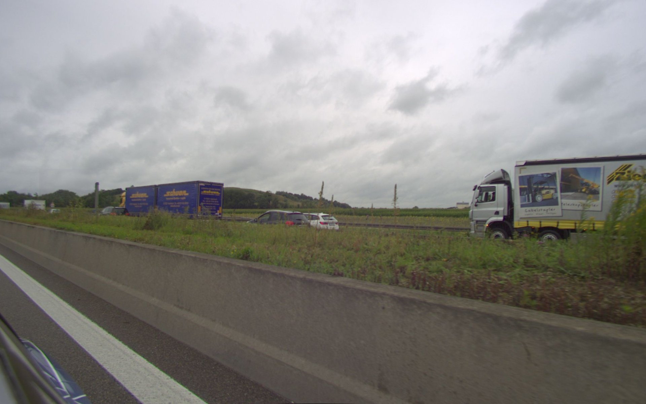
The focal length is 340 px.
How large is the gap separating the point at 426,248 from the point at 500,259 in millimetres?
944

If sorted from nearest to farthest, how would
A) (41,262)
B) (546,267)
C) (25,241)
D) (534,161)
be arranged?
(546,267) → (41,262) → (25,241) → (534,161)

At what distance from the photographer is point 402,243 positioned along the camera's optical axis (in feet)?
14.8

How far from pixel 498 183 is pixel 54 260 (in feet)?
58.0

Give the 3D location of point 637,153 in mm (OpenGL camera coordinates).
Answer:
(12394, 1787, -13044)

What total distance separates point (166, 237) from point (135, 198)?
116 ft

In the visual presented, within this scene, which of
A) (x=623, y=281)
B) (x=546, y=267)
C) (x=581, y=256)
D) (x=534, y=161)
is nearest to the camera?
(x=623, y=281)

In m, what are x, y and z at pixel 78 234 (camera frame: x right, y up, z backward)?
(-4.92, -0.67, -6.90)

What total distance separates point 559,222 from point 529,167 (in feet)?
8.58

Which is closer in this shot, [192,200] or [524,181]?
[524,181]

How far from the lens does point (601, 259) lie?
3270 mm

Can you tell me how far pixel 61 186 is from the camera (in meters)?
70.6

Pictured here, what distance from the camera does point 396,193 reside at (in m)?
4.15

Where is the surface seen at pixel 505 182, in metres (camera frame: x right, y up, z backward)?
(9.17, 0.88, -16.38)

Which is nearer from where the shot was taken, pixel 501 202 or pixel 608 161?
pixel 608 161

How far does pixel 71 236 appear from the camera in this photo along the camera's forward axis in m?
7.09

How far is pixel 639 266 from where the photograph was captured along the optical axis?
266cm

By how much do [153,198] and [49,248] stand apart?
93.8 ft

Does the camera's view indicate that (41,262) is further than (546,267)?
Yes

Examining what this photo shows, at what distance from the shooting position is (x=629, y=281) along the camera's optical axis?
7.99 ft

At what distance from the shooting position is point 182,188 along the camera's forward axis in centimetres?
3066

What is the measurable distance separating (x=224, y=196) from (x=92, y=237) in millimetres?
23855

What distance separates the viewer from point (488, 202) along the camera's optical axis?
16362 millimetres
